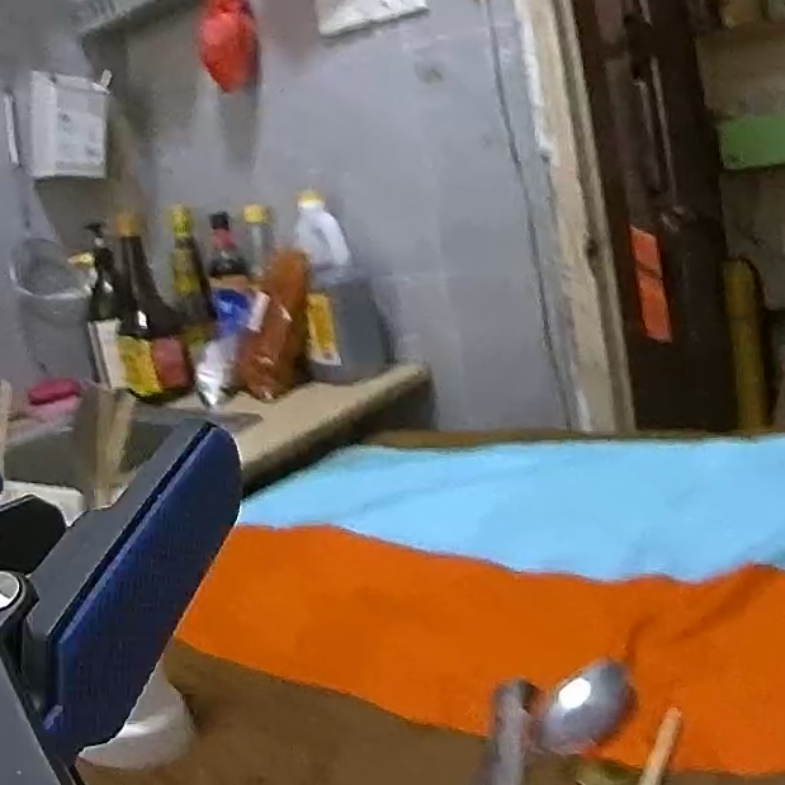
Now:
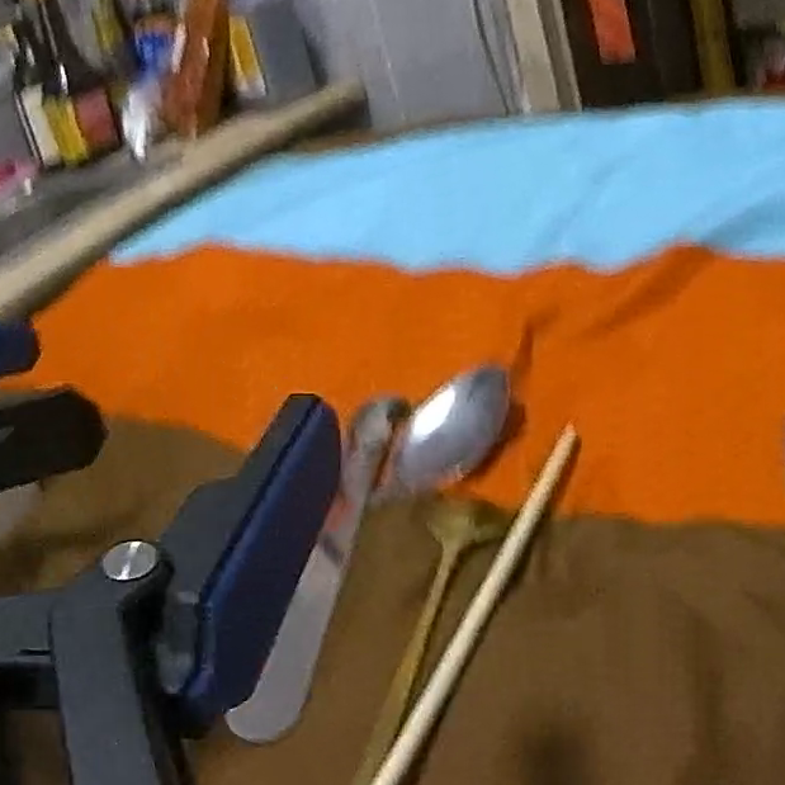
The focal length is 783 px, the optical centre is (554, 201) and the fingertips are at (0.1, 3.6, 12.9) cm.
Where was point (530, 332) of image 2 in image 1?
[633, 633]
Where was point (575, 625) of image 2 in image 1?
out of view
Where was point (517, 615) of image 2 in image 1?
out of view
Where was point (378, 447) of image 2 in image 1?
[519, 720]
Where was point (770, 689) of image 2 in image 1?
out of view
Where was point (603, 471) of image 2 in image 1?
[701, 739]
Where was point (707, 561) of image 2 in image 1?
out of view
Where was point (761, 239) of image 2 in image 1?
out of view
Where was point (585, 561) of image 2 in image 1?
out of view
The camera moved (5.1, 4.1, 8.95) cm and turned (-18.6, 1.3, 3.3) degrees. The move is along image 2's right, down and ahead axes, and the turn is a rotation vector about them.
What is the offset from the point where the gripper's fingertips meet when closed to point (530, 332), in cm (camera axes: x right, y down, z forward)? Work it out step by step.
Match in image 1: (633, 633)
Lens distortion: too large to triangulate
Depth by eye ≈ 32.3 cm
Right of the camera = (x − centre x) × depth / focal length = (530 − 554) × 32.3 / 783 = -1.0 cm
Down from the camera = (y − centre y) × depth / focal length = (332 − 201) × 32.3 / 783 = 5.4 cm
From the fingertips = (right, down, depth) − fingertips = (-1.0, 5.4, 32.3) − (0.1, 3.6, 12.9) = (-1.1, 1.8, 19.4) cm
Is that point where the fingertips would close? no
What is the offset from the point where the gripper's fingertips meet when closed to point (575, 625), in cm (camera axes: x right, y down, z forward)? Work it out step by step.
Match in image 1: out of view, so can't triangulate
Depth by eye ≈ 17.8 cm
Right of the camera ≈ 0.5 cm
Down from the camera ≈ 10.8 cm
From the fingertips = (right, down, depth) − fingertips = (0.5, 10.8, 17.8) − (0.1, 3.6, 12.9) = (0.4, 7.2, 4.9) cm
Is that point where the fingertips would close? no
